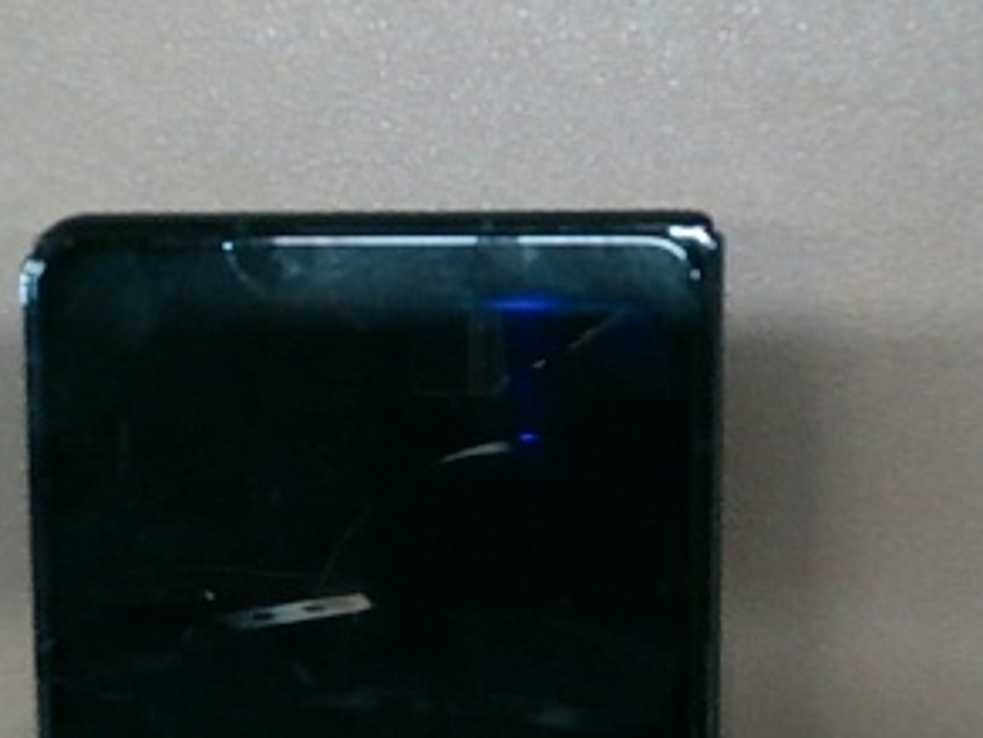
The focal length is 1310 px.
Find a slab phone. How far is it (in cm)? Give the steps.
Location: (375, 584)
Endpoints: (35, 667), (718, 667)
Span in the image = 718 − 35 = 683 px
True span ≈ 7.0 cm
Distance = focal length × true span ÷ span in the image = 1310 × 7.0 ÷ 683 = 13.4 cm
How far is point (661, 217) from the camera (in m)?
0.13
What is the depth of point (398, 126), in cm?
13.8
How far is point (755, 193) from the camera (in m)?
0.14
